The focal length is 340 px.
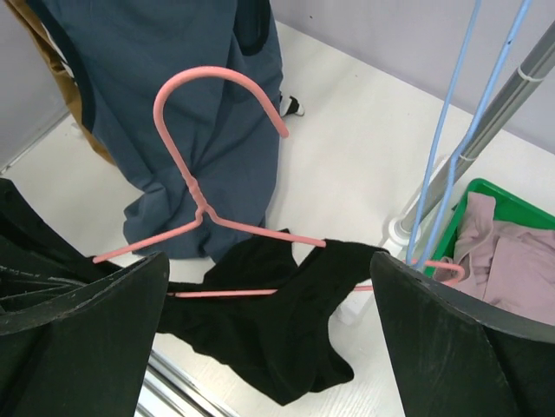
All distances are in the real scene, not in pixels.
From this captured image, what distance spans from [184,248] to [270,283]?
0.16m

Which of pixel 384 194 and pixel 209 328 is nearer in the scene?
pixel 209 328

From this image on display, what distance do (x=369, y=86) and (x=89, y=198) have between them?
60.8 cm

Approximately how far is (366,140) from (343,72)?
0.593ft

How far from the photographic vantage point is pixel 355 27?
71.3 centimetres

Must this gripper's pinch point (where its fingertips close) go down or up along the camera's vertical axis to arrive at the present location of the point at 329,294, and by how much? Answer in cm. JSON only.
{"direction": "down", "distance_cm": 5.5}

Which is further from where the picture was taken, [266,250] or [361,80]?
[361,80]

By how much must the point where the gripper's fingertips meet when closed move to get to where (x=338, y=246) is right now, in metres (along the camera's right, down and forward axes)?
(0.050, 0.006, 0.109)

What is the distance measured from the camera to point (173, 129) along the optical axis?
1.762ft

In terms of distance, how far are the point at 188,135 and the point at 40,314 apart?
510 mm

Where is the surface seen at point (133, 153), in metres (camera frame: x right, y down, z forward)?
(-0.218, -0.088, 0.514)

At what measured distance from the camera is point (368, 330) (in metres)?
0.53

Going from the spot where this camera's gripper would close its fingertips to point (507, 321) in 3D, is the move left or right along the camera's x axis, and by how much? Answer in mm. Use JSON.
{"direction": "right", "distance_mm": 57}

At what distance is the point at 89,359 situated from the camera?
85 millimetres

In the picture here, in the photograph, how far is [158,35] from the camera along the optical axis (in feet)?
1.47

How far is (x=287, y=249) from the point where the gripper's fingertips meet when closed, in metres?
0.43

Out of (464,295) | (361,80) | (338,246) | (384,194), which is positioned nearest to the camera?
(464,295)

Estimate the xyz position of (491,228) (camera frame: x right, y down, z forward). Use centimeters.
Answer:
(33.5, 2.6, 52.7)

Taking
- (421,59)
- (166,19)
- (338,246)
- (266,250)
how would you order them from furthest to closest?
(421,59), (266,250), (166,19), (338,246)

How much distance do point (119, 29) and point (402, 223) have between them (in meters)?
0.48

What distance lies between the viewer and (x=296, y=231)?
59.8 centimetres

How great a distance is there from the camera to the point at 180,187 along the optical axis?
573 mm

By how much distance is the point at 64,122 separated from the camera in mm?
689

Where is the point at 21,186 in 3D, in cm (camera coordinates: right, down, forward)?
(-48.2, -4.7, 63.2)

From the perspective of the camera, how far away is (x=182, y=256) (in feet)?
1.87

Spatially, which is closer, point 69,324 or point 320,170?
point 69,324

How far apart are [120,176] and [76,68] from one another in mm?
265
